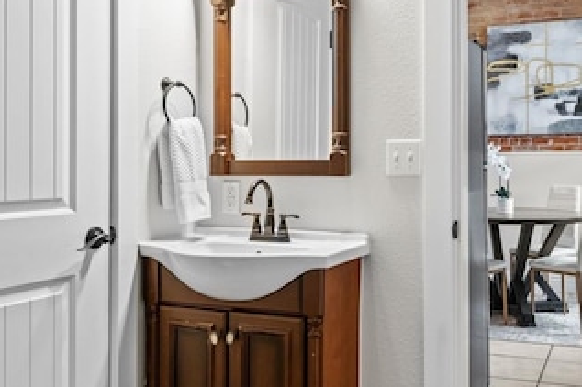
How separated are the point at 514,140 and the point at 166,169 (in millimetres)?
4029

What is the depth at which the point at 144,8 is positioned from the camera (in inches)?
87.9

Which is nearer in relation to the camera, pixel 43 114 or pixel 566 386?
pixel 43 114

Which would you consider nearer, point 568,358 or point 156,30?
point 156,30

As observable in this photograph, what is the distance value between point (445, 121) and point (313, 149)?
503 millimetres

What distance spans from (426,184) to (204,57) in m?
0.99

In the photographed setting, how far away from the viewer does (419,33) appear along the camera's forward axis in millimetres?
2097

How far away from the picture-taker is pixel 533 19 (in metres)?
5.44

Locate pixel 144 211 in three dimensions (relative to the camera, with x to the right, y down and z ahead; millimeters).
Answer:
(-479, 59, 2261)

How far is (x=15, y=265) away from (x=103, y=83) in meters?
0.60

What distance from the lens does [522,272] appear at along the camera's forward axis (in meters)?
4.49

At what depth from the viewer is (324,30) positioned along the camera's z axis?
2.27m

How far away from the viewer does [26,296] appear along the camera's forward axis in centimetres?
186

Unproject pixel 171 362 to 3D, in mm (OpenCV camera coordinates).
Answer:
(-367, 528, 2148)

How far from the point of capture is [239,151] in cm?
247

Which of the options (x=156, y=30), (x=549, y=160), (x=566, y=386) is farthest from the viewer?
(x=549, y=160)

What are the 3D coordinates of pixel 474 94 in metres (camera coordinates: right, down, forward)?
(0.77, -0.41, 2.69)

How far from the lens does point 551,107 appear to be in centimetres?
539

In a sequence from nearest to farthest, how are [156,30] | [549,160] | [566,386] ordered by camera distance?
[156,30]
[566,386]
[549,160]

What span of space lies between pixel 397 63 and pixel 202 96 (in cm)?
78

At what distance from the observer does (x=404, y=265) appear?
2.14m

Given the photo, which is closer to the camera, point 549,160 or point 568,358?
point 568,358

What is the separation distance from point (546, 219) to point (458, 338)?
2.47 meters
